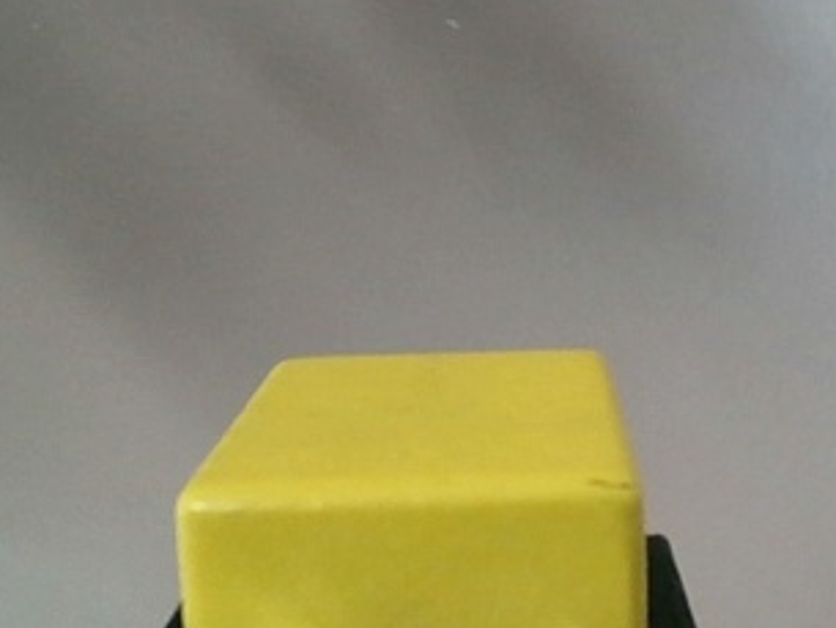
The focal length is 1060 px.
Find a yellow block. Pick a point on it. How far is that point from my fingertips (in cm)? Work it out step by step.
Where the fingertips would meet: at (443, 585), depth ≈ 16.4 cm
Yellow block: at (412, 571), depth ≈ 11.7 cm
Forward = object depth - fingertip depth = 11.7 - 16.4 = -4.7 cm
Right of the fingertips ≈ 0.0 cm
Down from the fingertips ≈ -1.9 cm
Straight-line distance = sqrt(forward^2 + right^2 + down^2) = sqrt((-4.7)^2 + 0.0^2 + (-1.9)^2) = 5.1 cm
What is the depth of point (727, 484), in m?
0.401
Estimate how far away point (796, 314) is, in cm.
38.5
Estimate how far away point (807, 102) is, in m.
0.372
